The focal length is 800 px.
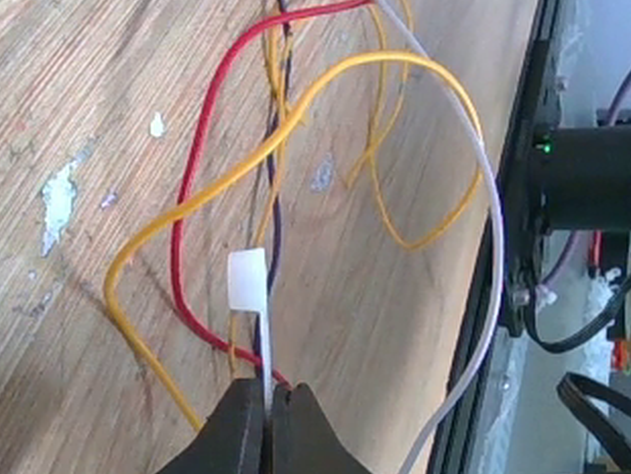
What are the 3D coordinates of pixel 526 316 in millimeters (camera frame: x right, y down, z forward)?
(126, 48, 483)

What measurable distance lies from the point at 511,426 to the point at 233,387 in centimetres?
39.1

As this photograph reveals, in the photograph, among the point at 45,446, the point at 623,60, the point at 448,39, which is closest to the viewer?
the point at 45,446

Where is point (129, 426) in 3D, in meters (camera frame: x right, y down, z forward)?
(-0.039, 0.040, 0.162)

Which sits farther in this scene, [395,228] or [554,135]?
[554,135]

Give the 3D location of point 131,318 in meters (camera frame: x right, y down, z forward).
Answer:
(-0.038, 0.017, 0.162)

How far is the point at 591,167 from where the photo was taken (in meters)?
0.475

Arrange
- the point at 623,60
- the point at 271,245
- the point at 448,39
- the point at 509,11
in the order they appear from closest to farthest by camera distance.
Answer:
1. the point at 271,245
2. the point at 448,39
3. the point at 509,11
4. the point at 623,60

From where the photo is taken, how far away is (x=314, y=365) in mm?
245

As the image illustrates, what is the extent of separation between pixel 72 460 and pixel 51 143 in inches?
2.33

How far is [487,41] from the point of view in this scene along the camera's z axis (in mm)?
437

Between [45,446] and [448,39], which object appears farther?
[448,39]

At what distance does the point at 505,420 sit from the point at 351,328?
9.53 inches

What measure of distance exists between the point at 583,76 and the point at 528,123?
28.7 centimetres

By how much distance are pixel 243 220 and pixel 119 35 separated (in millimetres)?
60

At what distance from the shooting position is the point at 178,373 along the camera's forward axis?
17.7cm

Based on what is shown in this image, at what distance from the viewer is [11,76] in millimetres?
134

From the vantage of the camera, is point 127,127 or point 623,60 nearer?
point 127,127

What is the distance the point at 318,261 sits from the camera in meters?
0.247

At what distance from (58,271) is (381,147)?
172 millimetres

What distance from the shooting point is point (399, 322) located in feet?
1.048

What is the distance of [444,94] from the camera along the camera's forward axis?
36.7 cm

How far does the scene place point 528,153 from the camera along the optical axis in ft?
1.599
